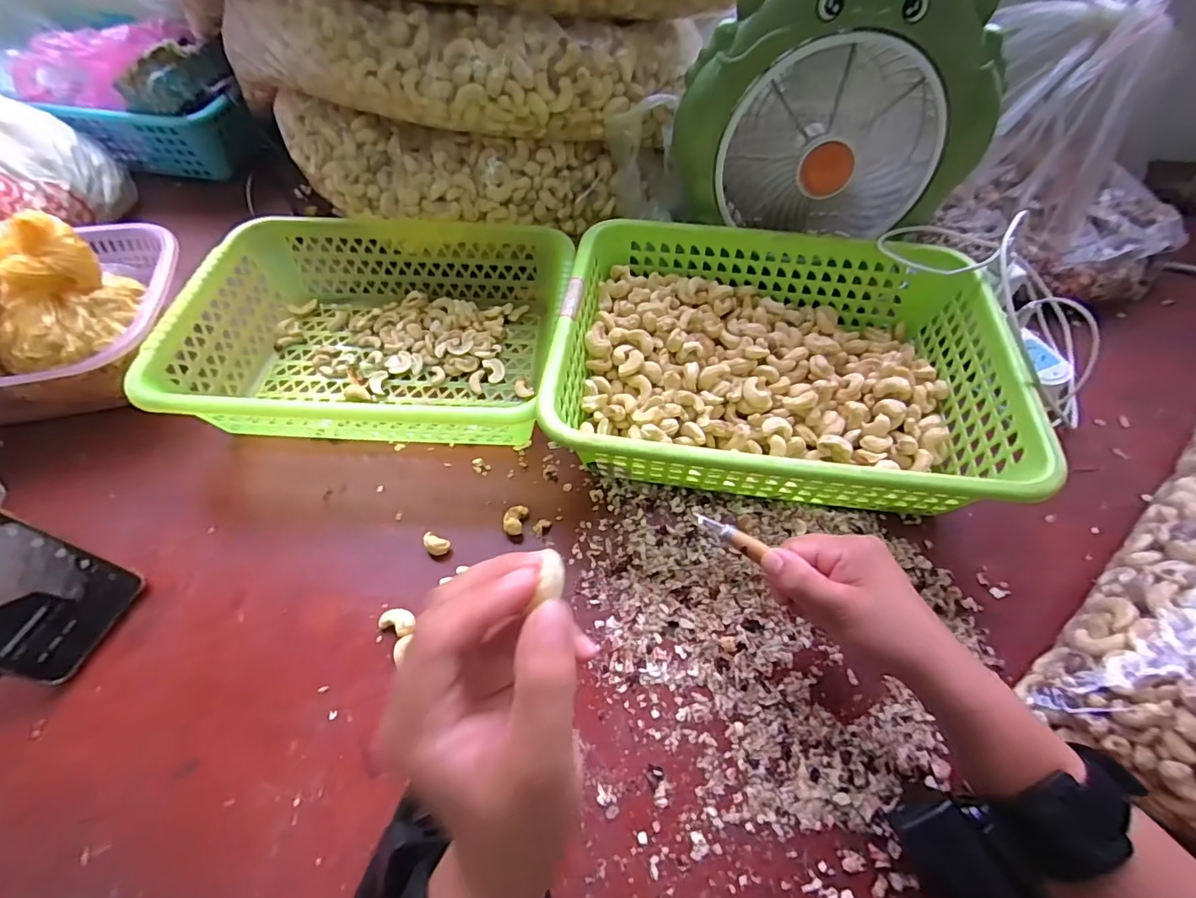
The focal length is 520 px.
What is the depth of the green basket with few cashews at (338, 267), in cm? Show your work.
Edge pixels: (153, 328), (549, 342)
Physical span ~ 36.0 cm
Span in pixels = sqrt((549 - 153)**2 + (342 - 328)**2) = 396 px
Distance = focal length * physical span / span in pixels = 520 * 36.0 / 396 = 47.3 cm
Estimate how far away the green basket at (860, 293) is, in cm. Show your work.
Edge pixels: (539, 390), (1062, 445)
Physical span ~ 44.4 cm
Span in pixels = sqrt((1062 - 539)**2 + (445 - 390)**2) = 526 px
Distance = focal length * physical span / span in pixels = 520 * 44.4 / 526 = 43.9 cm
